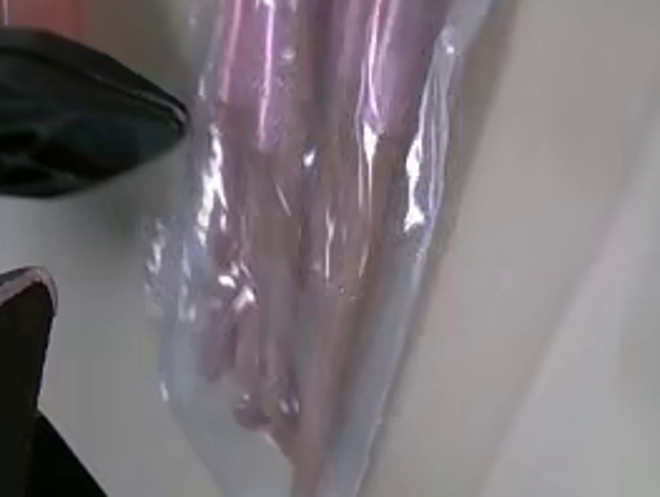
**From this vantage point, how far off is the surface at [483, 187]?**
Approximately 5.4 inches

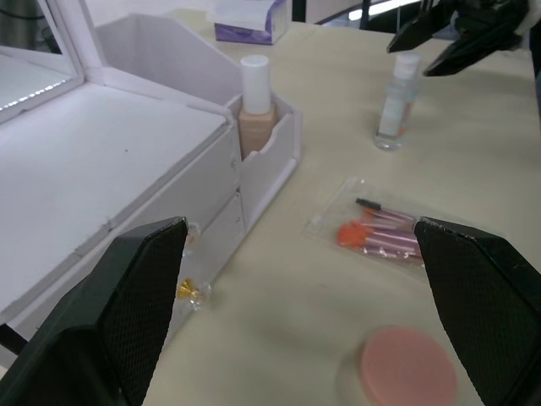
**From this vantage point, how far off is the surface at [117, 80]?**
Approximately 9.4 inches

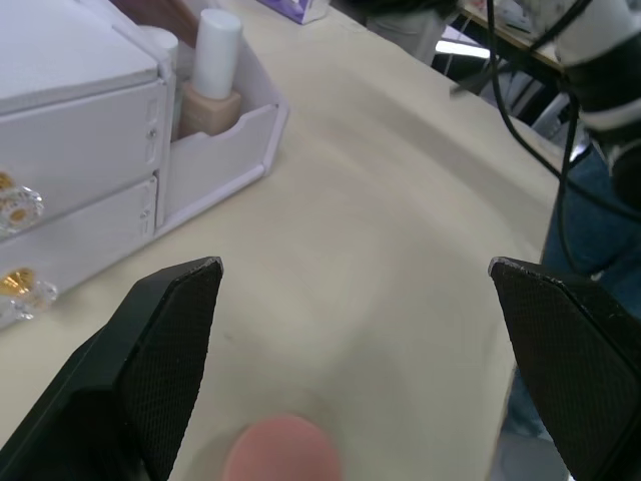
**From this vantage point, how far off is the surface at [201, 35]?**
Approximately 8.7 inches

